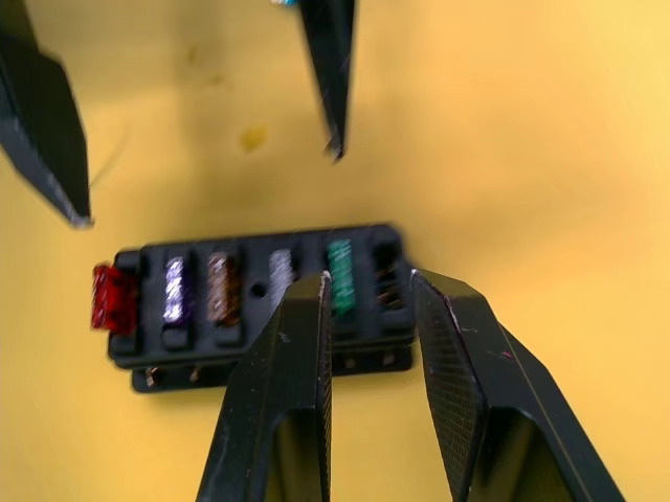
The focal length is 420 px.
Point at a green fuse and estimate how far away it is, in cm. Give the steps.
Location: (338, 248)
Endpoints: (338, 241), (344, 313)
Size in the image = sqrt((344 - 338)^2 + (313 - 241)^2) = 72 px
Physical size ≈ 2.1 cm
Depth = focal length * physical size / size in the image = 420 * 2.1 / 72 = 12.2 cm
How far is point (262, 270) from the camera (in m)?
0.123
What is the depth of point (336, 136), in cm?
11.1
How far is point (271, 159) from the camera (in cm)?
16.3
